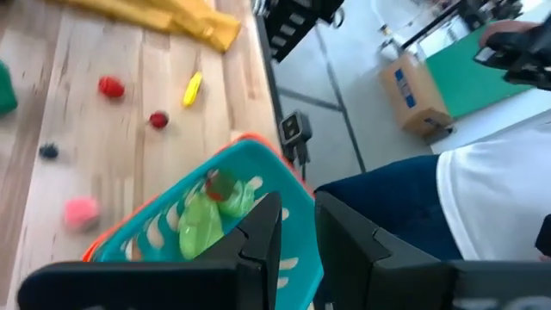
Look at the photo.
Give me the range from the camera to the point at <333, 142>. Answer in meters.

~2.113 m

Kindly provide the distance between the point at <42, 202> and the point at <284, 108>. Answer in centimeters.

~173.7 cm

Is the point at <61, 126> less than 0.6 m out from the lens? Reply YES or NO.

YES

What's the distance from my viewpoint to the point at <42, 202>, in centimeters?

~25.8 cm

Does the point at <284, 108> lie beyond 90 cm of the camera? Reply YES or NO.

YES

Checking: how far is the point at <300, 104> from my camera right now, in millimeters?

~2070 mm

